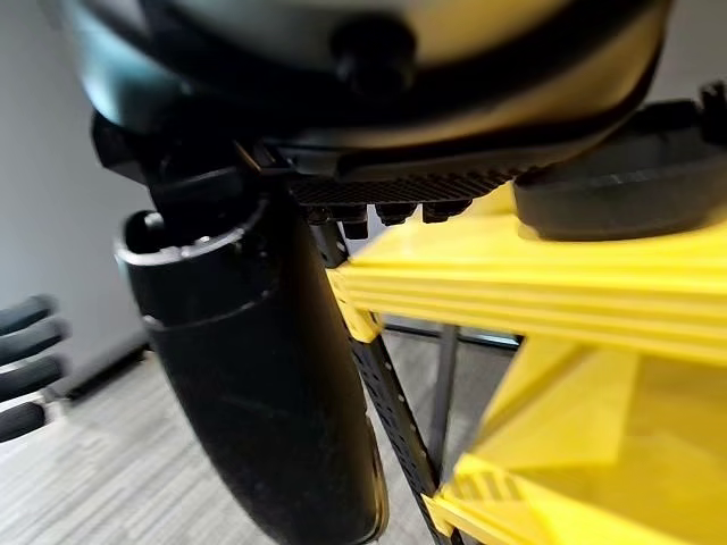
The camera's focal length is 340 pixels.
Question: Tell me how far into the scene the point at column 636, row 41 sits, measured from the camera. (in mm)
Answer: 45

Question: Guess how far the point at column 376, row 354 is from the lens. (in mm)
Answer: 418

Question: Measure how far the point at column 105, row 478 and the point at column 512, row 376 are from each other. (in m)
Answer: 1.270

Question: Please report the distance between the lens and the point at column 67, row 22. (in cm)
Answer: 4.3

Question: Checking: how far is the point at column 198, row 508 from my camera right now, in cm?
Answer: 87.8

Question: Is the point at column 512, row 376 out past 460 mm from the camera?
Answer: yes

